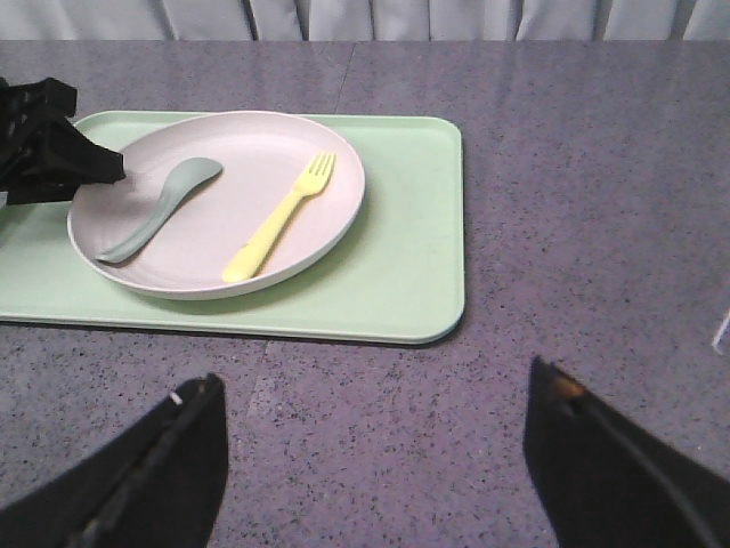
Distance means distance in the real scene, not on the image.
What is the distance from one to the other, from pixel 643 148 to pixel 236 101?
40.8cm

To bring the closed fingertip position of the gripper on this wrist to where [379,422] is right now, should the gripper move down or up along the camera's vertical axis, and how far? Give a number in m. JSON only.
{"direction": "down", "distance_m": 0.062}

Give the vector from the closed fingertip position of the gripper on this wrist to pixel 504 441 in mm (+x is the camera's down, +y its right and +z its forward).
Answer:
(68, 77, 197)

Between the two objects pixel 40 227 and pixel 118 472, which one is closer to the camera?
pixel 118 472

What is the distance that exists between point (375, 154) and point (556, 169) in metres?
0.159

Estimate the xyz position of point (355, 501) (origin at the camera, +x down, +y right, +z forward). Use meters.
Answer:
(0.125, -0.003, 0.294)

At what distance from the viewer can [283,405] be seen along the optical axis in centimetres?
33.7

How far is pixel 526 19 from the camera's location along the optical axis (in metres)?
0.672

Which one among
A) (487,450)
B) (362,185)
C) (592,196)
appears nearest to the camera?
(487,450)

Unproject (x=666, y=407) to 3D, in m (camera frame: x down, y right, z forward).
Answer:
(0.083, 0.174, 0.323)

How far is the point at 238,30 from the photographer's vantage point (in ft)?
2.343

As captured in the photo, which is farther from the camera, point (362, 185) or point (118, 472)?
point (362, 185)

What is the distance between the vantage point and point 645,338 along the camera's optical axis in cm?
35.8

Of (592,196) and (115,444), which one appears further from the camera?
(592,196)

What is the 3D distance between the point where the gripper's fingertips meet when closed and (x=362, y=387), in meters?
0.230

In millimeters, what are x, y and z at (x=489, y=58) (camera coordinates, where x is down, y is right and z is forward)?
(-232, 148, 651)

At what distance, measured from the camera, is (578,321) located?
1.214 ft

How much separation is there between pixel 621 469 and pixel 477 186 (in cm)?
41.5

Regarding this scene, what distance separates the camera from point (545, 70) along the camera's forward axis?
0.625m

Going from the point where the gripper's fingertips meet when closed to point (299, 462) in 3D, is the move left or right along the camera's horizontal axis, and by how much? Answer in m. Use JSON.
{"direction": "left", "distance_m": 0.037}

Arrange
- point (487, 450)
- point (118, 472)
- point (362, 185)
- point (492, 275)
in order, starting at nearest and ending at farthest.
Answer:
1. point (118, 472)
2. point (487, 450)
3. point (492, 275)
4. point (362, 185)

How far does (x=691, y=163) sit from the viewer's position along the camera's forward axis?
0.487 m

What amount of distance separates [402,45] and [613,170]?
32.3 centimetres

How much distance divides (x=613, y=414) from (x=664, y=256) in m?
0.365

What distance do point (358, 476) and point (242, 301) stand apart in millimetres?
150

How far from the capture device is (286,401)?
13.32 inches

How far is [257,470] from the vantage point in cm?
30.8
